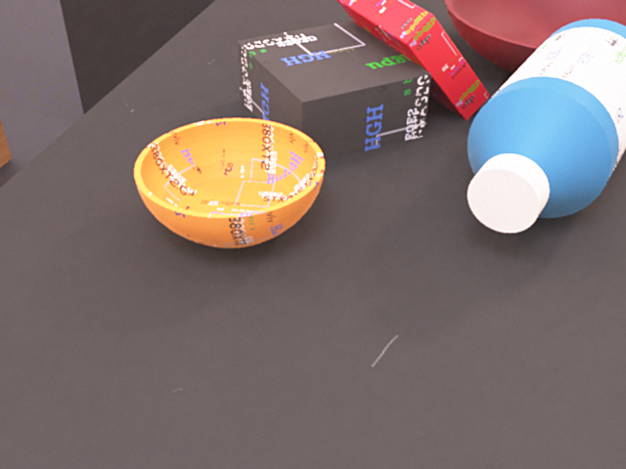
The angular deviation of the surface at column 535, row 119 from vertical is 55°.
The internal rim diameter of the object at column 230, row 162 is 7.8 centimetres.
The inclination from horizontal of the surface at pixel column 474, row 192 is 90°.
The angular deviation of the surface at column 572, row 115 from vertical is 48°.
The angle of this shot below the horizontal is 37°.
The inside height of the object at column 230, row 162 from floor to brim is 2.5 centimetres.
